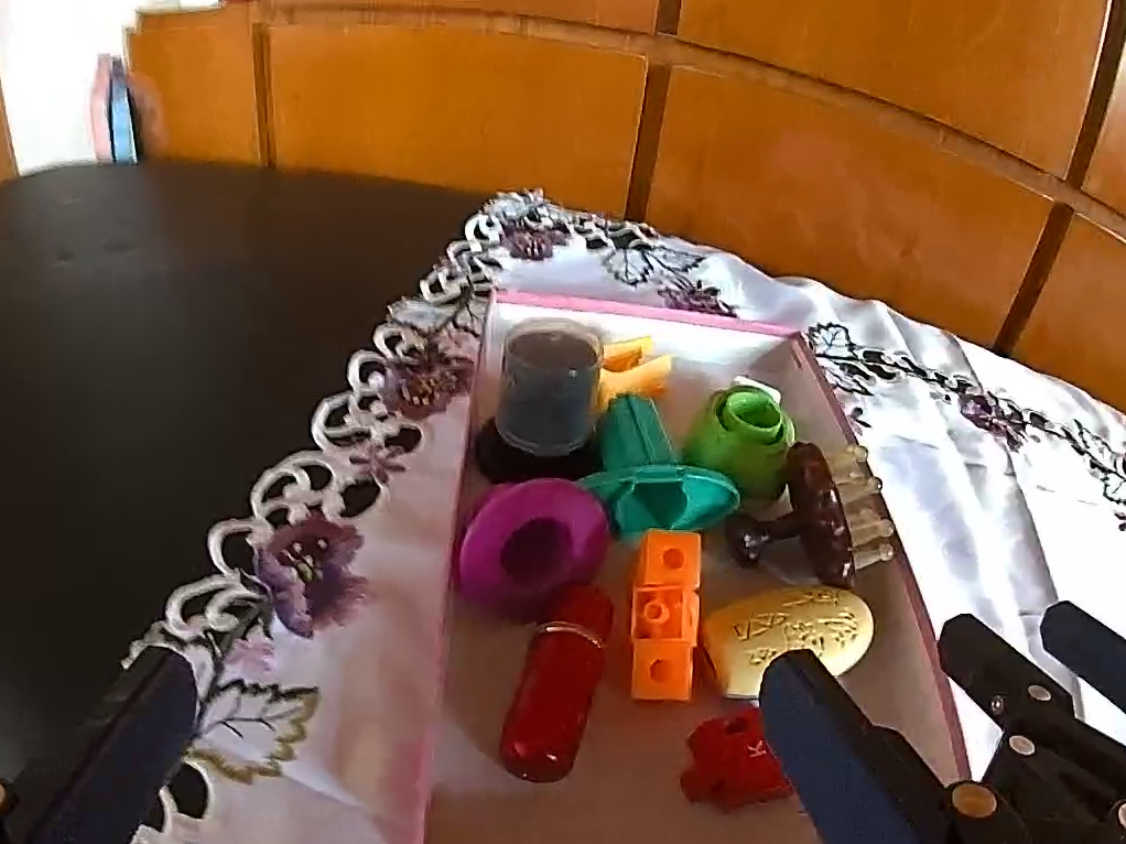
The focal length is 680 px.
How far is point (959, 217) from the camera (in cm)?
45.4
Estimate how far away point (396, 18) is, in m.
0.524
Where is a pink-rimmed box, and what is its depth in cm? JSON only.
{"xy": [922, 653], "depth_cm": 22.0}
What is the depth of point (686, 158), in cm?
52.4
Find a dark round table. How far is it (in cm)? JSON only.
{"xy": [42, 367], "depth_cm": 37.2}
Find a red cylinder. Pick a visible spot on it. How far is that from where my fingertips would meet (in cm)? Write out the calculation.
Where the fingertips would meet: at (475, 629), depth ≈ 13.1 cm
Red cylinder: at (554, 698), depth ≈ 20.8 cm
Ahead = object depth − fingertip depth = 20.8 − 13.1 = 7.7 cm
Right of the fingertips ≈ 2.5 cm
Down from the fingertips ≈ 4.4 cm
Straight-line distance = √(ahead² + right² + down²) = √(7.7² + 2.5² + 4.4²) = 9.2 cm
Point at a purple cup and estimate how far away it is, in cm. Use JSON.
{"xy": [532, 543], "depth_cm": 25.0}
